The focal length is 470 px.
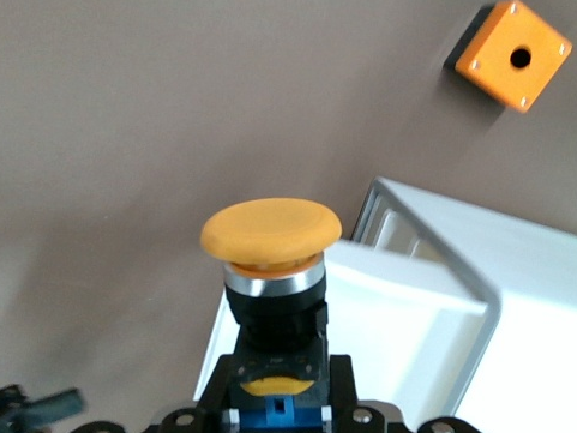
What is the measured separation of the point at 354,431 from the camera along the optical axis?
0.11 metres

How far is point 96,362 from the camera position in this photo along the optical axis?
58.7 centimetres

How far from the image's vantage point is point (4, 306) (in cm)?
55.1

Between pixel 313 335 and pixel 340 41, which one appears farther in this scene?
pixel 340 41

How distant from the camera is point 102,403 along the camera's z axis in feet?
2.00

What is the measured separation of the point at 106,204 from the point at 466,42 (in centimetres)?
41.9

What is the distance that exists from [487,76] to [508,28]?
1.77 inches

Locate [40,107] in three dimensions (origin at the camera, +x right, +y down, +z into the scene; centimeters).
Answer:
(-24.7, -10.9, 47.3)

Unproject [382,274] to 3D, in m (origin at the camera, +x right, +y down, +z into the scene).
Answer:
(0.055, 0.034, 0.269)

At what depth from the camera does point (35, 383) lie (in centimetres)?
59.3

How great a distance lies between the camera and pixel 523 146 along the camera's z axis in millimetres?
516

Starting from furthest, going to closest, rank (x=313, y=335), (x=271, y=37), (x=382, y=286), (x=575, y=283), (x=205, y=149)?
1. (x=205, y=149)
2. (x=271, y=37)
3. (x=575, y=283)
4. (x=382, y=286)
5. (x=313, y=335)

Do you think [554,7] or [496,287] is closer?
[496,287]

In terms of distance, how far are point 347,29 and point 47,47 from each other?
0.29 m

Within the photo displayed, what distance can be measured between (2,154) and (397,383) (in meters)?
0.44

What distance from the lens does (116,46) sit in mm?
456

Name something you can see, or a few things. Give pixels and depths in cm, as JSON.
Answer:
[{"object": "yellow button", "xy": [272, 282], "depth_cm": 12.5}]

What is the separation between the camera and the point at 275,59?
468 millimetres
